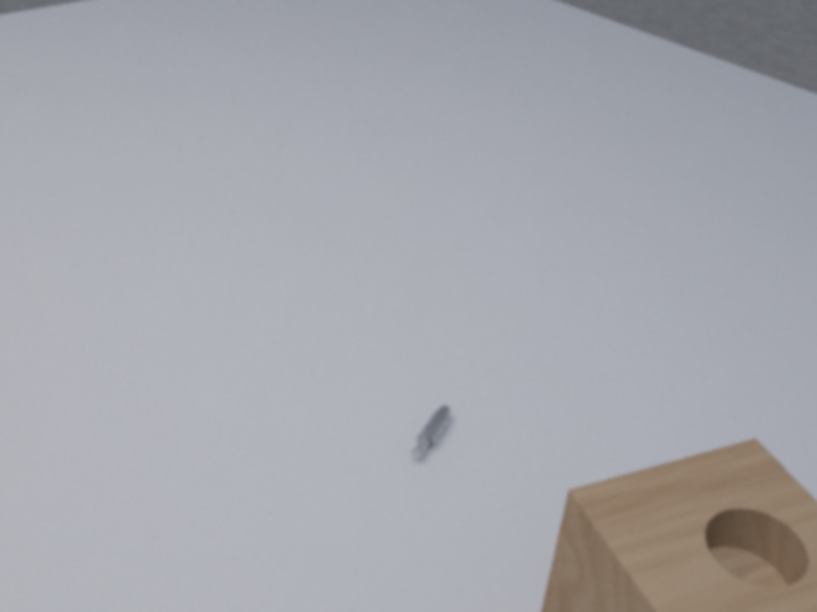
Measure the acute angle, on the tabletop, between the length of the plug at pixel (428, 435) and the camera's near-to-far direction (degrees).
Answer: Roughly 22 deg
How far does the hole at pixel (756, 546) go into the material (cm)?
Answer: Roughly 2.1 centimetres
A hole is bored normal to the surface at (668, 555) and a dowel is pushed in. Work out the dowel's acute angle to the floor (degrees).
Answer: Roughly 90 deg
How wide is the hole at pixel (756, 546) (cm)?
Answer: Roughly 3.5 centimetres
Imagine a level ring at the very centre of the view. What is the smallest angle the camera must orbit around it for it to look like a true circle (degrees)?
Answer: Roughly 55 deg
